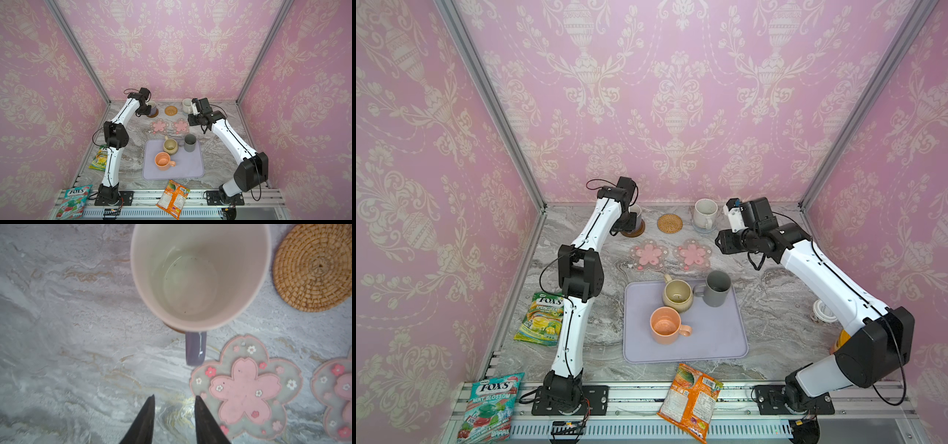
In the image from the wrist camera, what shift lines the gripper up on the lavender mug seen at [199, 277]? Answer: Approximately 3.5cm to the right and 7.4cm up.
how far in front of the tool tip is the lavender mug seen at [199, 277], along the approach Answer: Still 11.0cm.
